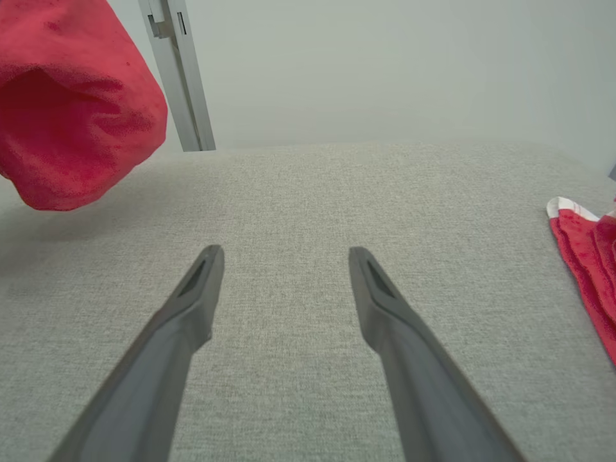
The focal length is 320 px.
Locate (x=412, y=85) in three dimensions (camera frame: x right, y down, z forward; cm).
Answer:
(20.2, -28.5, 63.7)

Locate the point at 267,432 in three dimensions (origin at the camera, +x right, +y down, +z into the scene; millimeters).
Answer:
(-19, 92, 143)

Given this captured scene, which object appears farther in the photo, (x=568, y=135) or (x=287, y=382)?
(x=568, y=135)

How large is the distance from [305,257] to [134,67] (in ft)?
0.579

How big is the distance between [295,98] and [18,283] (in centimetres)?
55.6

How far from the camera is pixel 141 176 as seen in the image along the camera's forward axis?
0.327 metres

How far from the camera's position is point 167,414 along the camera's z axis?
63 millimetres

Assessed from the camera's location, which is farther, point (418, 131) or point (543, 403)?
point (418, 131)

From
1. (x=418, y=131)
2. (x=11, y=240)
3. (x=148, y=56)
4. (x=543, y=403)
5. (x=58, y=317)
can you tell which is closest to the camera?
(x=543, y=403)

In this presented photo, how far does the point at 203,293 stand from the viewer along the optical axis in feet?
0.275

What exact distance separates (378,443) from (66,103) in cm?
25.6

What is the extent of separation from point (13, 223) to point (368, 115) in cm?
61.3

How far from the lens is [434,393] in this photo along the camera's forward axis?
0.217 feet

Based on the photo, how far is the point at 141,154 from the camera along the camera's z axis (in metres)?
0.221

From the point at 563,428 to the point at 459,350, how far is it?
0.051m

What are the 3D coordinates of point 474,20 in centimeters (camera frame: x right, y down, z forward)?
(29.4, -37.2, 57.6)

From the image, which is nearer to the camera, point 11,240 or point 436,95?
point 11,240

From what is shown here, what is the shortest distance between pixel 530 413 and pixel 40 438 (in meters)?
0.232

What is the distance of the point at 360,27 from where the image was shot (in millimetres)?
566

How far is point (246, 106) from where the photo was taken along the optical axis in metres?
0.636

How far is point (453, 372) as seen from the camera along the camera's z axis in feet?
0.226

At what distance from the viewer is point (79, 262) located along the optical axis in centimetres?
22.2

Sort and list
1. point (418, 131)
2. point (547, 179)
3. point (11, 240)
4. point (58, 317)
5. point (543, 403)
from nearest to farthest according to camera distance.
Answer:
point (543, 403)
point (58, 317)
point (11, 240)
point (547, 179)
point (418, 131)
